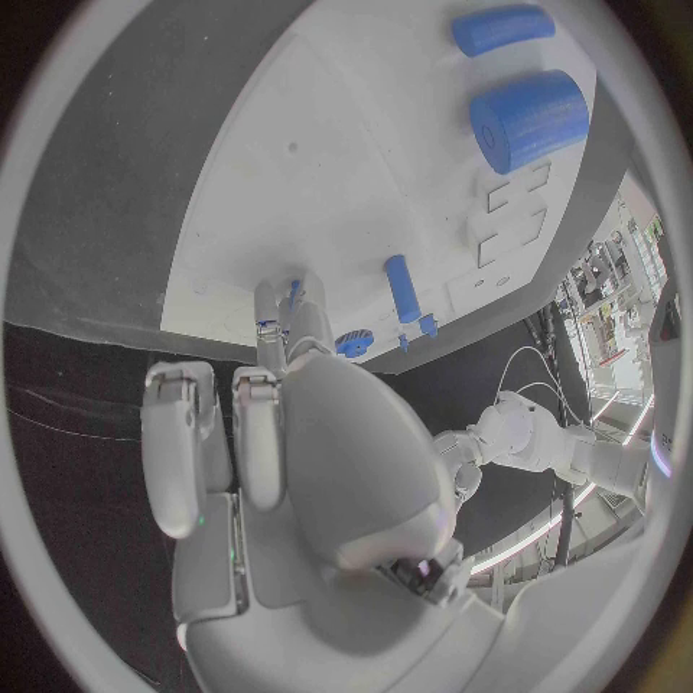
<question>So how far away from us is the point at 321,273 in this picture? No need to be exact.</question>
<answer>approx. 6in</answer>
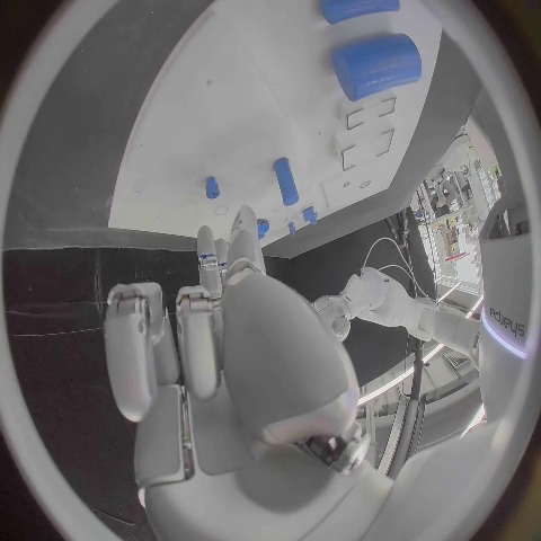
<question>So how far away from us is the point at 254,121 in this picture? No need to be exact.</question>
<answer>approx. 4in</answer>
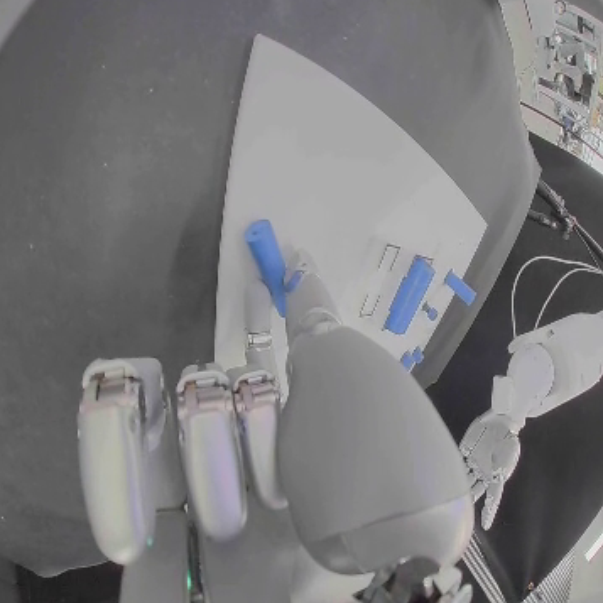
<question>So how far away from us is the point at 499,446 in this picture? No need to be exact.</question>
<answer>approx. 9in</answer>
